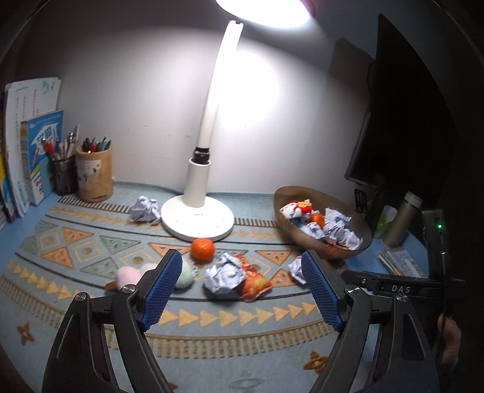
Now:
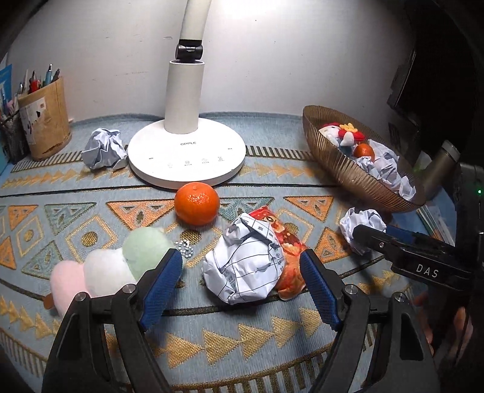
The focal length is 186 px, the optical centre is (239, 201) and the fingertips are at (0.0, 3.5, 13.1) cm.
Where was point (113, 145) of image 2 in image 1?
[153, 210]
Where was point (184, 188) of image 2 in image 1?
[196, 241]
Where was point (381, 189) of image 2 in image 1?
[320, 245]
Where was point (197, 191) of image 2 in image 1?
[203, 242]
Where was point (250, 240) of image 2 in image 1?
[227, 264]
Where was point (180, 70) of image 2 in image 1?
[196, 167]
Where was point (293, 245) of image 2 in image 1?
[252, 273]
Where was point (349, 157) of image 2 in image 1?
[297, 225]
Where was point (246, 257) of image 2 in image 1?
[224, 271]
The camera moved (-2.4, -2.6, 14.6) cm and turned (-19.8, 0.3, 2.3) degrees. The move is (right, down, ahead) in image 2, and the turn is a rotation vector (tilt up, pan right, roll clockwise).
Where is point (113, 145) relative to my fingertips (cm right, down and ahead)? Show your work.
Same point in image 1: (153, 210)
Lens distortion: too large to triangulate
Estimated depth: about 17.1 cm
Right of the camera: about -14.5 cm
Down from the camera: about -6.4 cm
Offset = (right, down, depth) - fingertips = (-14.5, -6.4, 17.1) - (0.0, 3.5, 13.1) = (-14.5, -9.9, 4.0) cm
Is that point where the fingertips would close? no
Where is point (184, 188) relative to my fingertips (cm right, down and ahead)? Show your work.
Same point in image 1: (196, 241)
Lens distortion: small
Without the rotation = (196, 241) rotated by (19.8, -0.3, -2.3) degrees = (196, 178)
Disparity in x = 196 - 184 = 12 px
Pixels from centre = 196 - 239 = -43 px
Depth = (focal length * move right - pixels from centre * move ahead) / disparity = (186 * (-2.4) - (-43) * 14.6) / 12 = (-446.4 - (-627.8)) / 12 = 181.4 / 12 = 15.1 cm
Right of the camera: about -4.7 cm
Down from the camera: about -1.1 cm
Offset = (right, down, depth) - fingertips = (-4.7, -1.1, 15.1) - (0.0, 3.5, 13.1) = (-4.7, -4.6, 2.0) cm
Is that point where the fingertips would close? no
